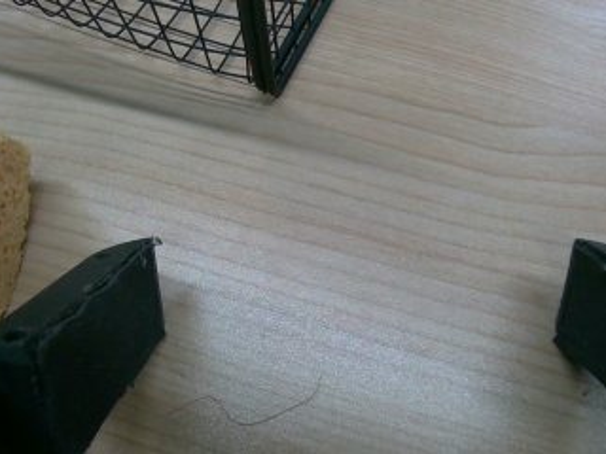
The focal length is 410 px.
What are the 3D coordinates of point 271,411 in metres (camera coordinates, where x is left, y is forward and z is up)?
(0.007, 0.088, -0.039)

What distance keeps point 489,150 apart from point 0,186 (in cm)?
12.6

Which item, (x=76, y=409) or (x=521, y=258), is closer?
(x=76, y=409)

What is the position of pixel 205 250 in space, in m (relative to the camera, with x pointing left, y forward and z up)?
(0.024, 0.105, -0.006)

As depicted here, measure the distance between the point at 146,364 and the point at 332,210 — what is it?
0.187ft

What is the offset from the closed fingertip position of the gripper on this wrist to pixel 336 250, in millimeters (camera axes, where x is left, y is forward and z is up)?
(6, -8, 0)

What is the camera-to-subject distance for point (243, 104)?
127mm

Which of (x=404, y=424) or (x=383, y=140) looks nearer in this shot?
(x=404, y=424)

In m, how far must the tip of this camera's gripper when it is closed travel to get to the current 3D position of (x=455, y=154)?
0.040

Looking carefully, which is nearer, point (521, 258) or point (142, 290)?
point (142, 290)

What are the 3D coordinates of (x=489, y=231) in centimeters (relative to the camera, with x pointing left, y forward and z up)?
(-4.8, 10.4, -0.1)

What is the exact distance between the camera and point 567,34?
0.135 m

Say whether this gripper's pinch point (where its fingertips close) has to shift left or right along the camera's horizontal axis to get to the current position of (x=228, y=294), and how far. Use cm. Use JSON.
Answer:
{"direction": "left", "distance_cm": 3.2}

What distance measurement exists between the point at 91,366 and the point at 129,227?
52 millimetres

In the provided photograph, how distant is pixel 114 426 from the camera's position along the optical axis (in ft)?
0.288

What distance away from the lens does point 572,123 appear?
0.387ft

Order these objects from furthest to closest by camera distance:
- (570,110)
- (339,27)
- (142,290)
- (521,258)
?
1. (339,27)
2. (570,110)
3. (521,258)
4. (142,290)

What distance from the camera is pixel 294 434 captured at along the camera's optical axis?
86 millimetres

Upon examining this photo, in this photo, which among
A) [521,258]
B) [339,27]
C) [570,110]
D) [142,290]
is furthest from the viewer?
[339,27]

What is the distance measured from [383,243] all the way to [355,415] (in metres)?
0.041

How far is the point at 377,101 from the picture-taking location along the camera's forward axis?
0.125 metres

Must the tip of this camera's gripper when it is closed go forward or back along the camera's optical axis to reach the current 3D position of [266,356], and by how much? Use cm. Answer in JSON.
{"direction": "back", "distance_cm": 1.9}

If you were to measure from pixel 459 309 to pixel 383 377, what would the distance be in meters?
0.024

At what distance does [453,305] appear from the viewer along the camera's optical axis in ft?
0.314

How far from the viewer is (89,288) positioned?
65mm

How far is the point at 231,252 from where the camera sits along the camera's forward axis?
0.343 feet

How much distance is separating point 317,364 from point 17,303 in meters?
0.073
